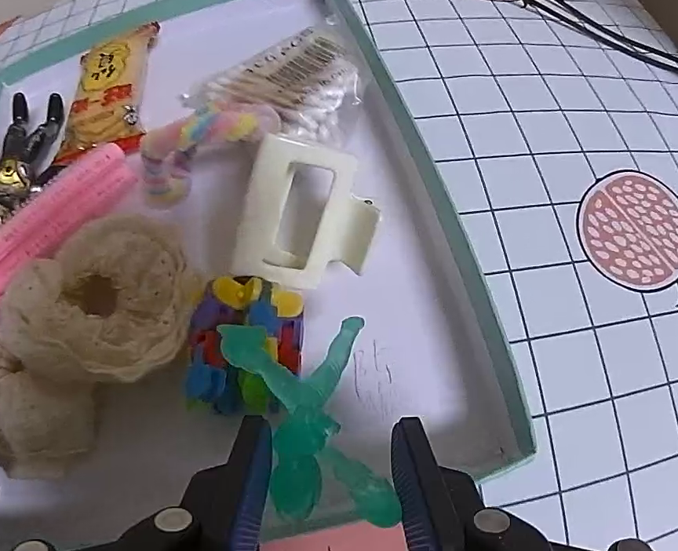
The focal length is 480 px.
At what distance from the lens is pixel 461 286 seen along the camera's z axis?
16.7 cm

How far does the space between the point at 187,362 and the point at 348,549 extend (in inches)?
3.57

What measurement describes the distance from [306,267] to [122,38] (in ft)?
0.625

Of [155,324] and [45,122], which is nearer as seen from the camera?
[155,324]

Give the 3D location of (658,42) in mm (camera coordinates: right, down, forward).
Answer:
(224, -166, 254)

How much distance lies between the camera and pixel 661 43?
0.254 metres

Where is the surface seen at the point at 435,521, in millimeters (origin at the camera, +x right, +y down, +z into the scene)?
(18, 44, 78)

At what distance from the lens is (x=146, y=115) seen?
9.43 inches

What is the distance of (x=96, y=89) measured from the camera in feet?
0.715

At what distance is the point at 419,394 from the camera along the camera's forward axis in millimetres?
164

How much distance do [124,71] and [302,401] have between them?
0.203m

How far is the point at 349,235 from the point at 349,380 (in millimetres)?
51

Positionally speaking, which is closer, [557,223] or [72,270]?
[72,270]

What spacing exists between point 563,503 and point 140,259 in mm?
179

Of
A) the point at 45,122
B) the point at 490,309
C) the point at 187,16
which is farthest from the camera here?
the point at 187,16

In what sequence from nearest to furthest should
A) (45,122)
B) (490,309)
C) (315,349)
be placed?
1. (490,309)
2. (315,349)
3. (45,122)

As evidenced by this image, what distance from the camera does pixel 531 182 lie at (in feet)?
0.672

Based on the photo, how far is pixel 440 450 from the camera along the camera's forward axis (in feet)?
0.507

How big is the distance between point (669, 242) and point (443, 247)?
0.115 meters

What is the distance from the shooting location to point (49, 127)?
0.744 ft

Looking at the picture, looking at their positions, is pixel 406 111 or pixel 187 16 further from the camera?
pixel 187 16

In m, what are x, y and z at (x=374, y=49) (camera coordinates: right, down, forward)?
(0.017, -0.104, 0.204)

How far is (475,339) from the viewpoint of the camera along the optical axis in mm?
162
